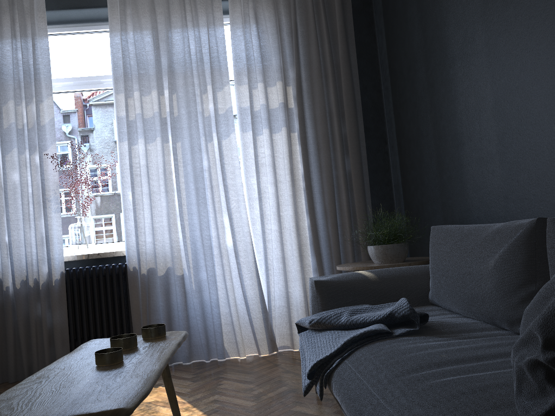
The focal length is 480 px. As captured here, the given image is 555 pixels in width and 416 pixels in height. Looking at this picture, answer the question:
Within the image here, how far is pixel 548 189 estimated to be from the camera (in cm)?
191

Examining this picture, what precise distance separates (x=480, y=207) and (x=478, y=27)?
34.8 inches

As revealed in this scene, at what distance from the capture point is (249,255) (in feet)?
11.4

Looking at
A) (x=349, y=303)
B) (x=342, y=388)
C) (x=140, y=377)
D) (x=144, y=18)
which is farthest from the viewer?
(x=144, y=18)

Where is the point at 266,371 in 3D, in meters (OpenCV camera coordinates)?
(-0.07, 0.96, 2.97)

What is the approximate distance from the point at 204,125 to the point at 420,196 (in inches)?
63.5

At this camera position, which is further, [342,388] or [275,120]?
[275,120]

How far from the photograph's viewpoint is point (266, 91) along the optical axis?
11.7ft

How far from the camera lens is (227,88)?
3576mm

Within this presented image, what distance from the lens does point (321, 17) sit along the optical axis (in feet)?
11.9

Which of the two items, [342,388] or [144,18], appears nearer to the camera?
[342,388]

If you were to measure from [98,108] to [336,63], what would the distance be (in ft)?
6.33

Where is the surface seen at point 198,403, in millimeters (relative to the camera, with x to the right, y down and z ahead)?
(-410, 972, 2482)

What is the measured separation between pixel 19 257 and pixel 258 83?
2111mm

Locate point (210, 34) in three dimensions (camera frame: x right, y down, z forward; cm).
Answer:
(-50, -133, 354)

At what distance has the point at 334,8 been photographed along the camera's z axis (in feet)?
12.1

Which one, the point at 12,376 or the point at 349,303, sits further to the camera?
the point at 12,376

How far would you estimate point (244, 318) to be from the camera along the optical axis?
3.46 m

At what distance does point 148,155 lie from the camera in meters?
3.46

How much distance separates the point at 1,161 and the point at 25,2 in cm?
117

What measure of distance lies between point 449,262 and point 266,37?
7.68 ft

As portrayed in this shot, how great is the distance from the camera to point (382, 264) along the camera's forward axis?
2.75m

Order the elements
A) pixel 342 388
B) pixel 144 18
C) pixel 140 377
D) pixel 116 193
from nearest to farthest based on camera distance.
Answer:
pixel 140 377, pixel 342 388, pixel 144 18, pixel 116 193
